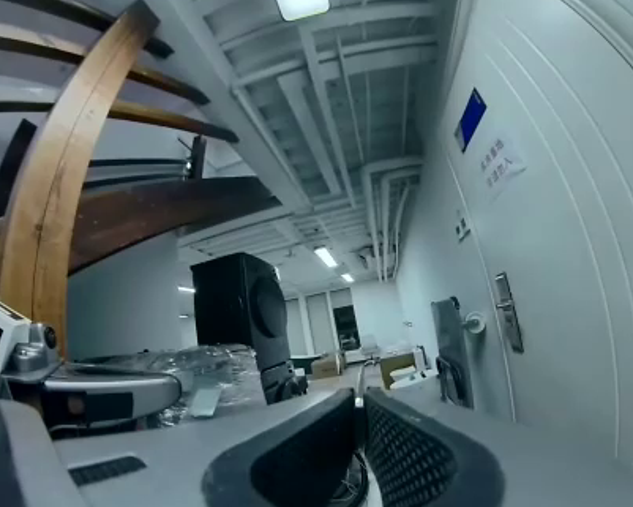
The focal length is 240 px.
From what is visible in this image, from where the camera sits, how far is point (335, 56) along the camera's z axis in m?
1.031

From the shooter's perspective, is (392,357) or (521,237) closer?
(521,237)

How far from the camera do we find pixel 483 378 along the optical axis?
44.12 inches

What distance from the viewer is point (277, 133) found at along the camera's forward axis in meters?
1.824

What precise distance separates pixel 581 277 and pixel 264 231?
3196 mm

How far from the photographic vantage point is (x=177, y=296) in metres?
2.525

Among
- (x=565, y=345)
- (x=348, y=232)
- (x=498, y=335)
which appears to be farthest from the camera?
(x=348, y=232)

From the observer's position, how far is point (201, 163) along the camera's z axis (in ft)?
10.707

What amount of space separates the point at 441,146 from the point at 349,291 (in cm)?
381.7

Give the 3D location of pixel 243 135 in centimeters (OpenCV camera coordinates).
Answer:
(-48.8, -76.6, 150.2)

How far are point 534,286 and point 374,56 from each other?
1.295 meters

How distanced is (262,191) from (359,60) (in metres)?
1.261

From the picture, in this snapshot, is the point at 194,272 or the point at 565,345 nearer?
the point at 565,345

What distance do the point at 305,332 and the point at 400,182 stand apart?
3.783 meters

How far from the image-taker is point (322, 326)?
487.1cm

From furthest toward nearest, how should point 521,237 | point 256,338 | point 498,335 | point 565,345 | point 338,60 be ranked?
point 256,338 → point 338,60 → point 498,335 → point 521,237 → point 565,345

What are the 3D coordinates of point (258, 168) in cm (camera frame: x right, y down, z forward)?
(-46.2, -65.8, 184.0)

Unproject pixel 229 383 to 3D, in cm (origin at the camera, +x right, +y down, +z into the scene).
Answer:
(-34.6, 48.1, 83.6)

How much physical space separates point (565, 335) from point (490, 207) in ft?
1.890

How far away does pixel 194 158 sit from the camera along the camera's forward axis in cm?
320.7

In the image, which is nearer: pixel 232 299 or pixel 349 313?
pixel 232 299

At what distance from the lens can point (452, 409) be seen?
6.9cm

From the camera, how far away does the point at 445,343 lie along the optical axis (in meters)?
1.370
